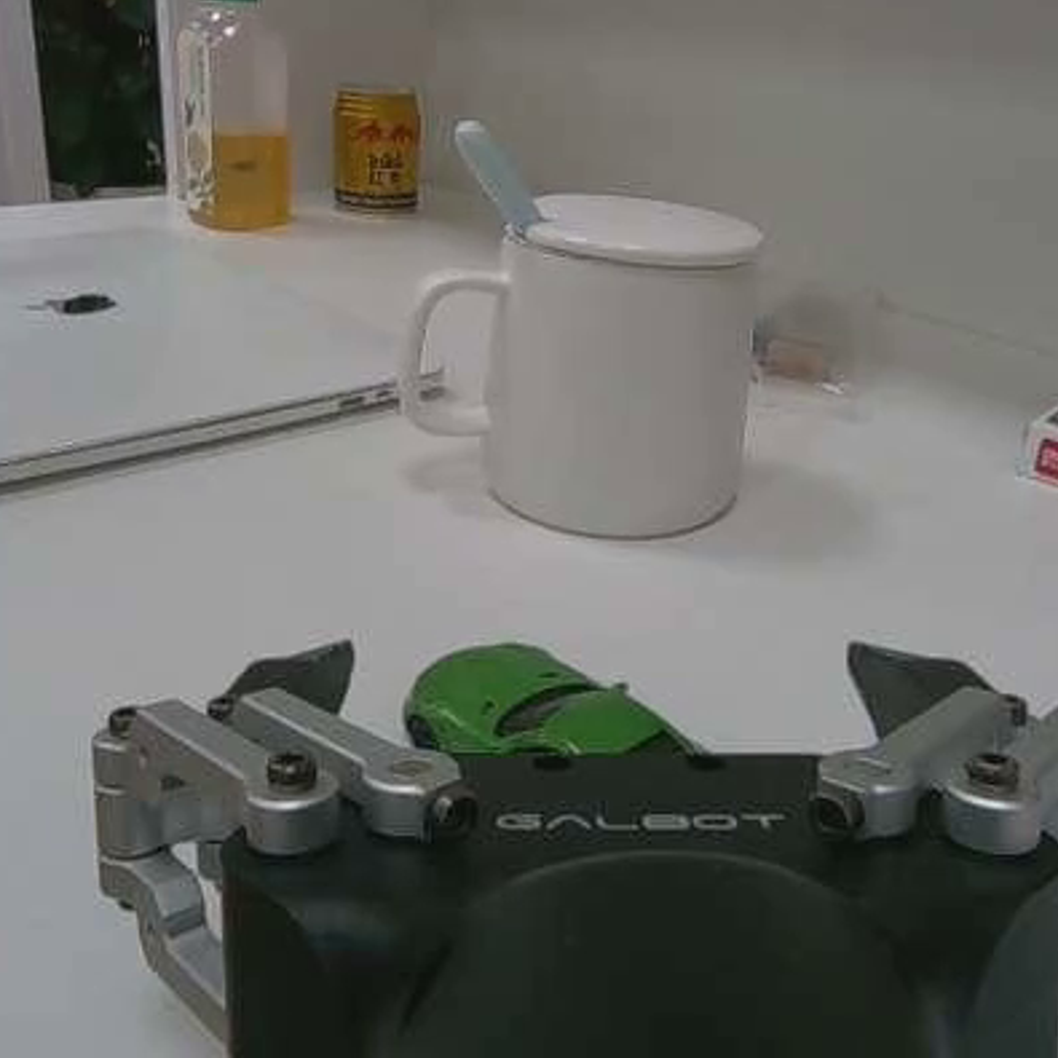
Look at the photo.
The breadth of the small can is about 6.1 cm.
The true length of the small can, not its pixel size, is 9.0 cm.
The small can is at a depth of 75.7 cm.
